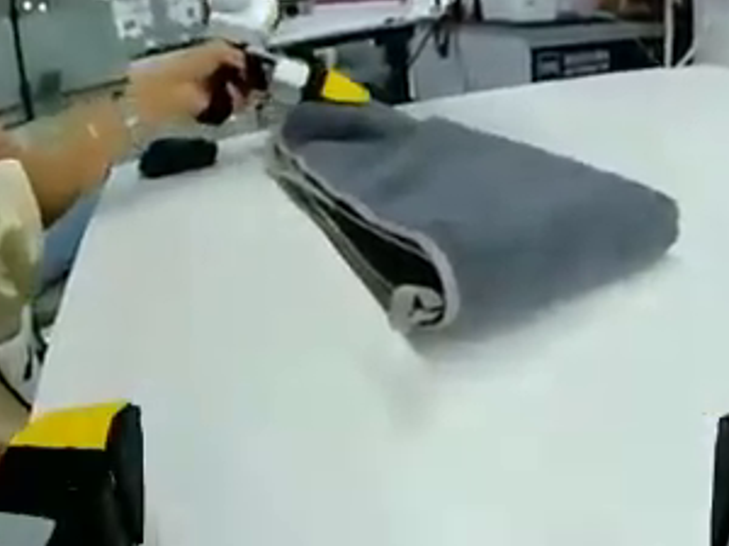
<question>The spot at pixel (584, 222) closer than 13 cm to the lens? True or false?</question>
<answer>False</answer>
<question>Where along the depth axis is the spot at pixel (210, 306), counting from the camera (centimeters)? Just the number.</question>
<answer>30.8</answer>
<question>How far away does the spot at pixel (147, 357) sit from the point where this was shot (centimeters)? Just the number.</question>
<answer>26.8</answer>
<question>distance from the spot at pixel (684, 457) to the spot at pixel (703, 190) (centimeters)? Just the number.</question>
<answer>29.5</answer>
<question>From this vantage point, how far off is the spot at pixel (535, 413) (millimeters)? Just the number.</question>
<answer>204</answer>
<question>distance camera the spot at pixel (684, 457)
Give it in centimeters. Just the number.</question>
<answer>16.4</answer>
